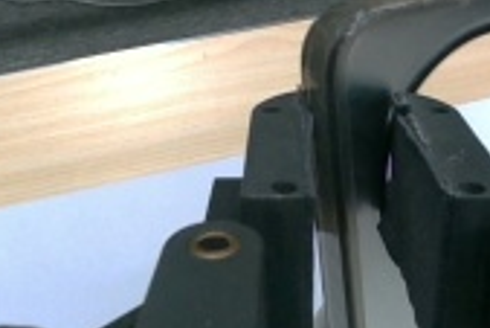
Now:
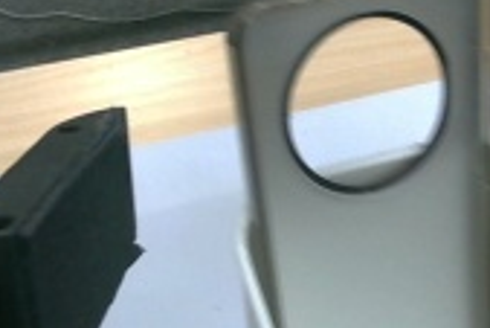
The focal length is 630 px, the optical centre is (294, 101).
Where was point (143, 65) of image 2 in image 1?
[153, 70]
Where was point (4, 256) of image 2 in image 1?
on the gripper
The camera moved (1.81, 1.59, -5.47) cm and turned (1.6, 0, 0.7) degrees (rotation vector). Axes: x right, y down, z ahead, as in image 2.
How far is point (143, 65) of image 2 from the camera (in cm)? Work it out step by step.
Match in image 1: (153, 70)
Lens distortion: small
Corrected for the turn = (153, 70) rotated by (-1.6, 0, -0.7) degrees = (153, 89)
Shift in y = 89 - 65 = 24 px
Pixels from centre = 89 - 101 = -12 px
Depth = (focal length * move down - pixels from centre * move ahead) / shift = (630 * 1.59 - (-12) * (-5.47)) / 24 = (1001.7 - 65.64) / 24 = 936.06 / 24 = 39.0 cm
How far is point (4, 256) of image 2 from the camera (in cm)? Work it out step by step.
Match in image 1: it moves with the camera, so can't triangulate
Depth ~ 6.5 cm
